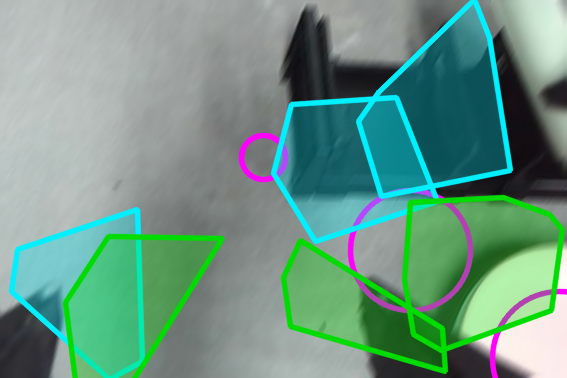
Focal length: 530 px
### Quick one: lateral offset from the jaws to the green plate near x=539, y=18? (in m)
right by 0.183 metres

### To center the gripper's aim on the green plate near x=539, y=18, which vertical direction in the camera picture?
up

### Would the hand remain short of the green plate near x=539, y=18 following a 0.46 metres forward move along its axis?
no

